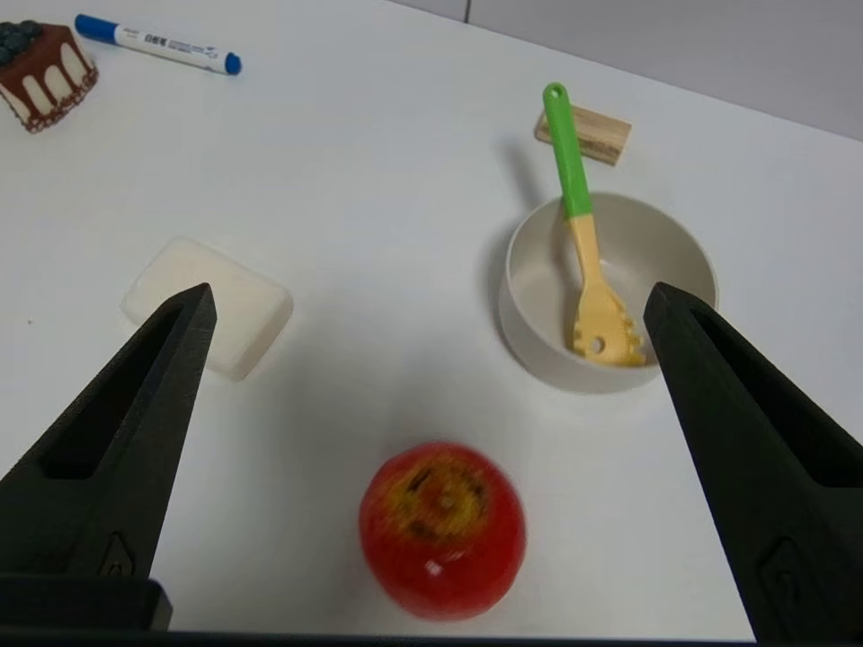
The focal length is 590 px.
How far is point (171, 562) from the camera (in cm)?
29.7
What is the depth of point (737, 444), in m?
0.093
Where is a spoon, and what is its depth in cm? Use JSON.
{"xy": [582, 243], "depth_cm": 34.8}
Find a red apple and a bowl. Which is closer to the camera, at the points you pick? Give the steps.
Red apple: at (440, 528), depth ≈ 24.4 cm
Bowl: at (544, 341), depth ≈ 30.5 cm
Compare the depths: 24.4 < 30.5
Answer: red apple
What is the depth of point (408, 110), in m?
0.468
